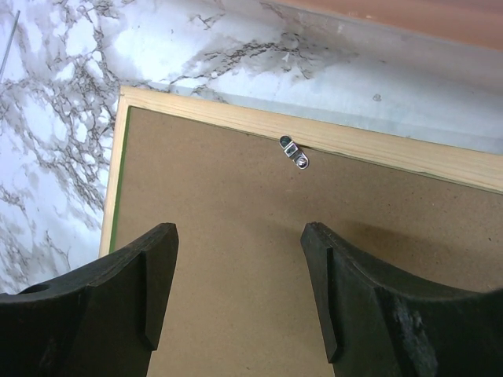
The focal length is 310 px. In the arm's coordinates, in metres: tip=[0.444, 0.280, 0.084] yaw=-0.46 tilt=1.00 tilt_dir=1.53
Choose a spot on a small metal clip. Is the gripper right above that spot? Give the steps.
Small metal clip: pixel (292, 151)
Spot straight below the gripper: (286, 221)
Gap right in the image ≈ 0.007 m
Gap up in the image ≈ 0.042 m
Image right, in the arm's axes = (cos(yaw), sin(yaw)) = (cos(-0.46), sin(-0.46)) = (0.896, -0.444)
Image up, in the arm's axes = (-sin(yaw), cos(yaw)) = (0.444, 0.896)
Move = gap right · image right + gap up · image up = 0.007 · (0.896, -0.444) + 0.042 · (0.444, 0.896) = (0.025, 0.035) m
Goal = tip + move = (0.444, 0.280) + (0.025, 0.035) = (0.469, 0.315) m
Distance to move = √(0.025² + 0.035²) = 0.043 m
Lined up (within 0.02 m)? 0.043 ≥ 0.02, so no
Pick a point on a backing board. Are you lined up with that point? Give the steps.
Backing board: pixel (241, 318)
Spot straight below the gripper: (286, 221)
Gap right in the image ≈ -0.036 m
Gap up in the image ≈ -0.068 m
Image right, in the arm's axes = (cos(yaw), sin(yaw)) = (cos(-0.46), sin(-0.46)) = (0.896, -0.444)
Image up, in the arm's axes = (-sin(yaw), cos(yaw)) = (0.444, 0.896)
Move = gap right · image right + gap up · image up = -0.036 · (0.896, -0.444) + (-0.068) · (0.444, 0.896) = (-0.062, -0.045) m
Goal = tip + move = (0.444, 0.280) + (-0.062, -0.045) = (0.382, 0.235) m
Distance to move = √((-0.062)² + (-0.045)²) = 0.077 m
Lined up (within 0.02 m)? 0.077 ≥ 0.02, so no
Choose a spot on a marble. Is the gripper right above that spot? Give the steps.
Marble: pixel (252, 54)
Spot straight below the gripper: (286, 221)
Gap right in the image ≈ -0.028 m
Gap up in the image ≈ 0.113 m
Image right, in the arm's axes = (cos(yaw), sin(yaw)) = (cos(-0.46), sin(-0.46)) = (0.896, -0.444)
Image up, in the arm's axes = (-sin(yaw), cos(yaw)) = (0.444, 0.896)
Move = gap right · image right + gap up · image up = -0.028 · (0.896, -0.444) + 0.113 · (0.444, 0.896) = (0.025, 0.114) m
Goal = tip + move = (0.444, 0.280) + (0.025, 0.114) = (0.469, 0.394) m
Distance to move = √(0.025² + 0.114²) = 0.117 m
Lined up (within 0.02 m)? 0.117 ≥ 0.02, so no
